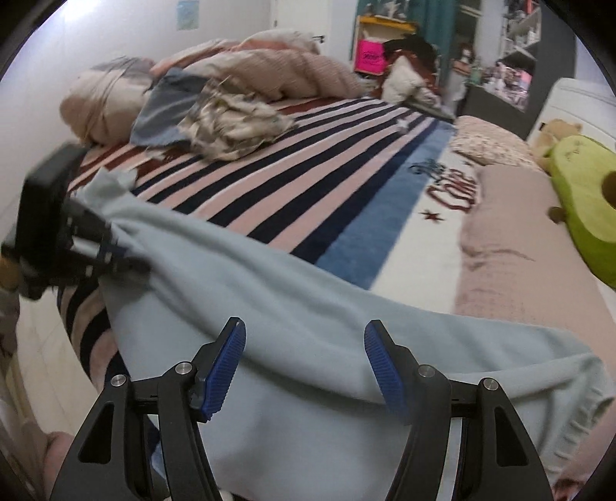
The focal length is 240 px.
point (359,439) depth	14.0cm.
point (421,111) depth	132.4cm.
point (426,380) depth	6.7cm.
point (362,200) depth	35.9cm.
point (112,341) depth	18.1cm.
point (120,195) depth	31.8cm.
